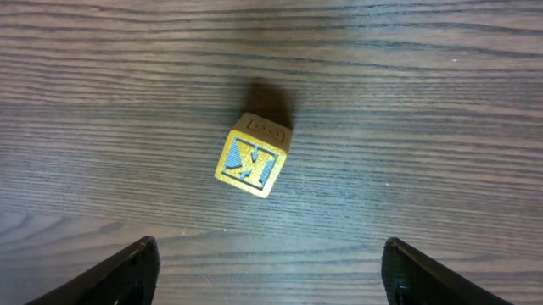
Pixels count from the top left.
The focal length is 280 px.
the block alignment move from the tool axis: 0.6 cm left, 2.0 cm up
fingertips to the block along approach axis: 4.8 cm
